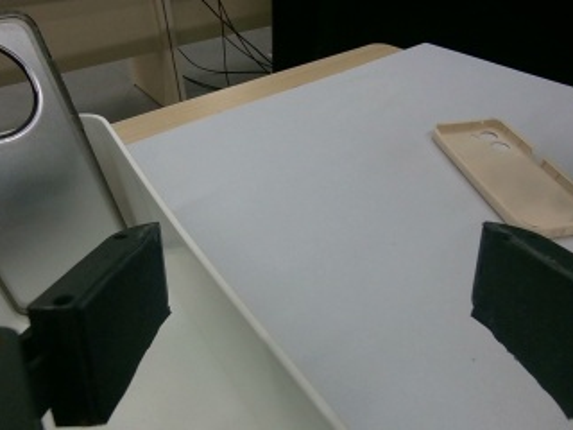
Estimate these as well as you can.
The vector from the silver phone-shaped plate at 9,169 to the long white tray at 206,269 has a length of 16 centimeters.
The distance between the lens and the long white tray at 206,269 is 15 centimeters.
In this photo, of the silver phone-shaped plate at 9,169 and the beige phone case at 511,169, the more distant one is the beige phone case.
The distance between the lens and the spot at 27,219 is 23 centimeters.
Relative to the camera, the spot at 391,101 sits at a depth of 48 centimeters.
